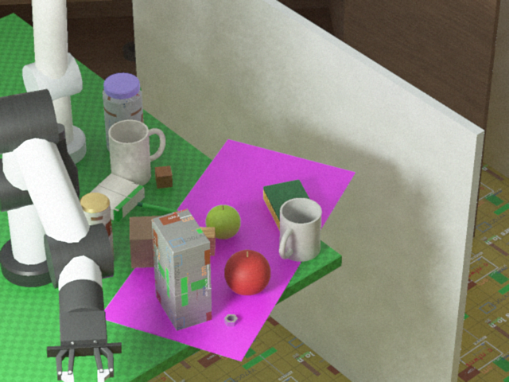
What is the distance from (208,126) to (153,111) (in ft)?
0.72

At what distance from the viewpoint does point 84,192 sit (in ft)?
9.79

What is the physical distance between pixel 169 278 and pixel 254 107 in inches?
35.07

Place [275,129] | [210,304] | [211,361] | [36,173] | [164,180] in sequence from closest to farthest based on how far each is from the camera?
[36,173] < [210,304] < [164,180] < [275,129] < [211,361]

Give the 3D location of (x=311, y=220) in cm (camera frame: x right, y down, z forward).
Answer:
(9.9, 5.1, 285.5)

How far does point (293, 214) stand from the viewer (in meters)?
2.85

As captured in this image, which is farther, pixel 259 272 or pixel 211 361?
pixel 211 361

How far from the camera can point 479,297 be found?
12.632 feet

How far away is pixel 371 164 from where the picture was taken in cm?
322.5

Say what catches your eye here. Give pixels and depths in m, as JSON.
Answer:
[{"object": "mug", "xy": [300, 229], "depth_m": 2.788}, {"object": "cube", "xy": [163, 177], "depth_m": 2.977}]

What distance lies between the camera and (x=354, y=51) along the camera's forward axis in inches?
123.55

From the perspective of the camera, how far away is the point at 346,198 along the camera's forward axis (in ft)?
10.98

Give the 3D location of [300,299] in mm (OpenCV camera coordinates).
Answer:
(103, 243, 3663)

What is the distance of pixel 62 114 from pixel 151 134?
0.548 feet

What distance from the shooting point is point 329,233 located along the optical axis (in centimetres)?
345.2

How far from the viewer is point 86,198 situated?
2.76 metres

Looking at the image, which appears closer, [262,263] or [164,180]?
[262,263]

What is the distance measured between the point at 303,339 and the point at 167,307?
1055 millimetres
